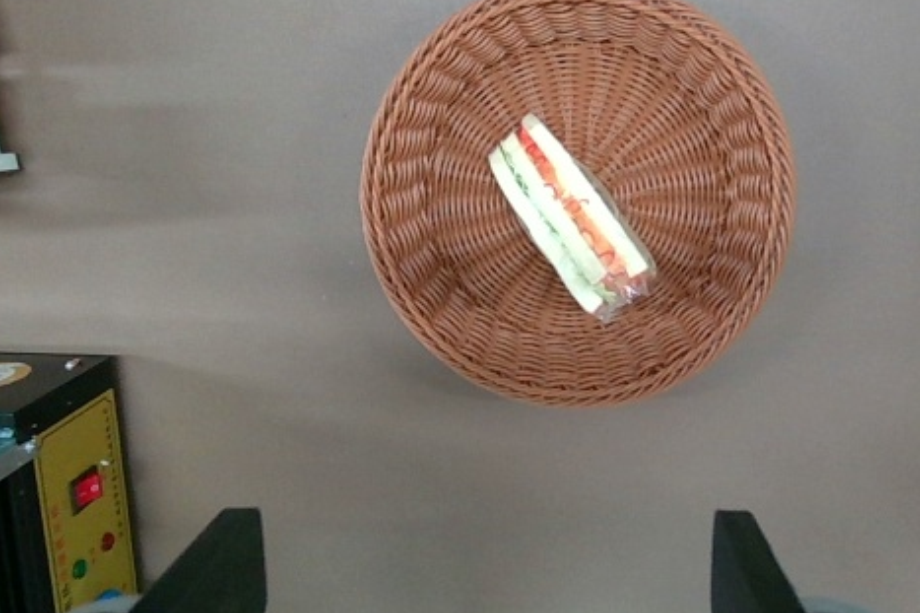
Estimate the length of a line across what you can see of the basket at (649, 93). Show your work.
True size ≈ 29.1 cm
Edge pixels: (361, 191), (792, 191)
Size in pixels = 792 - 361 = 431 px
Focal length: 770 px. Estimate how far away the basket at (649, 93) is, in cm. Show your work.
Distance from the camera = focal length × true size / size in pixels = 770 × 29.1 / 431 = 52.0 cm
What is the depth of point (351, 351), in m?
0.60
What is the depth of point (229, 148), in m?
0.56
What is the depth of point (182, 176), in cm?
57.0
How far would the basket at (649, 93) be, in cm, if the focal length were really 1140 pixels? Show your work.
Distance from the camera = focal length × true size / size in pixels = 1140 × 29.1 / 431 = 77.0 cm
